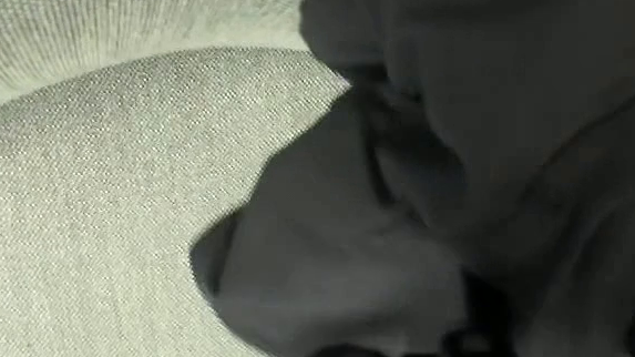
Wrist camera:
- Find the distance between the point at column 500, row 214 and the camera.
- 14.1 centimeters.
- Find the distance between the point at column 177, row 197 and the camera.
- 54.4 centimeters.
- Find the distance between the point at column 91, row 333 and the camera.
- 56.9 centimeters.
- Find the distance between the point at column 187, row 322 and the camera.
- 58.5 centimeters.
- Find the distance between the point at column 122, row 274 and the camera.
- 55.6 centimeters.
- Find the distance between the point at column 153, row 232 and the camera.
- 55.0 centimeters.
